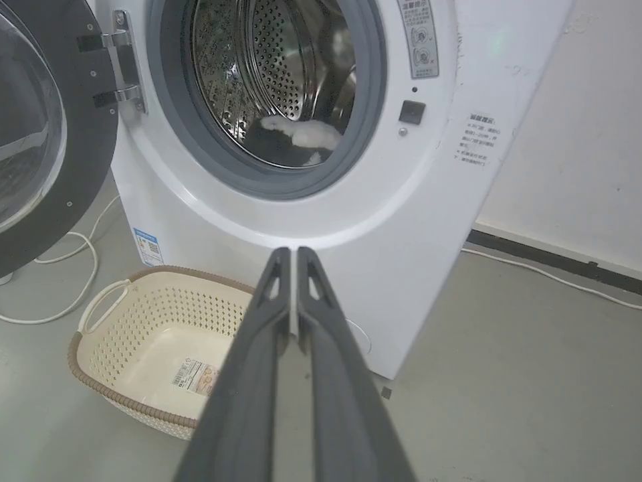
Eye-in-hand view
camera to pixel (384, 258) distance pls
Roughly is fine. around 453 millimeters
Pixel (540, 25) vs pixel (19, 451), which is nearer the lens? pixel (540, 25)
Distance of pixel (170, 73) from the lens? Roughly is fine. around 454 millimeters
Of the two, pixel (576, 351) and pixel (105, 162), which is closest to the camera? pixel (105, 162)
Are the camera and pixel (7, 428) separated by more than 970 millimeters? no
